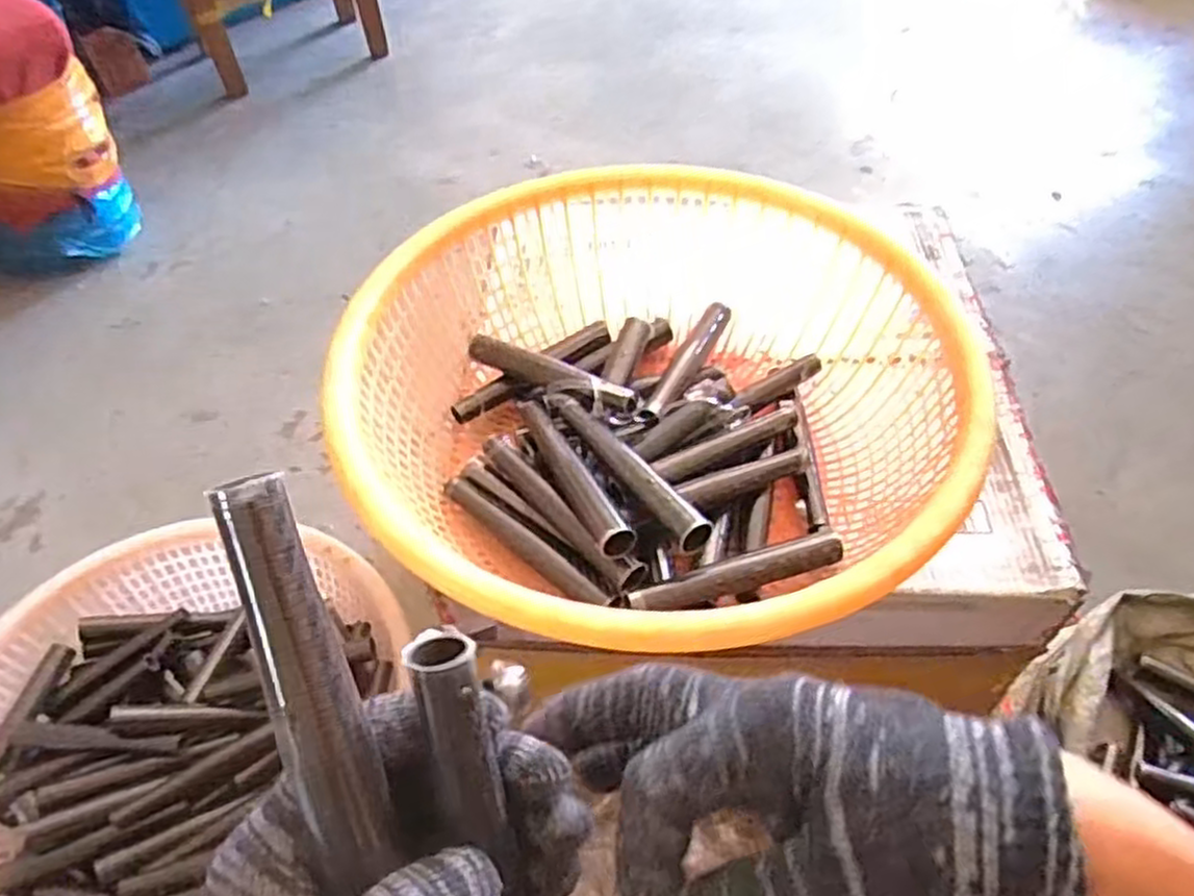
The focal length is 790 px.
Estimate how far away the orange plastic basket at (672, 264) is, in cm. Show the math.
Endpoints: (319, 408), (996, 408)
Physical size ≈ 47.4 cm
Apparent size = 996 − 319 = 677 px
Depth = focal length × physical size ÷ apparent size = 790 × 47.4 ÷ 677 = 55.3 cm
